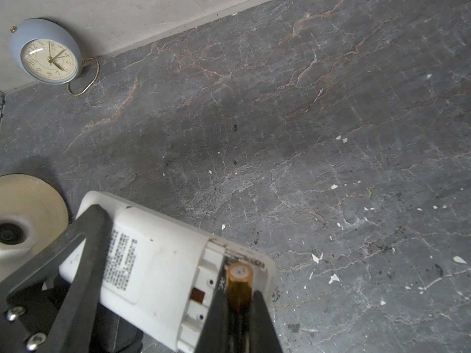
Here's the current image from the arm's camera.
[request] On a centred gripper, which side is a bumper pad against the remote control located at 155,259 least needed, right or left?
[reply] right
[request] Which horizontal direction in the image must a gripper holding the battery located at 238,285 go to deliver it to the remote control located at 155,259, right or left?
[reply] left
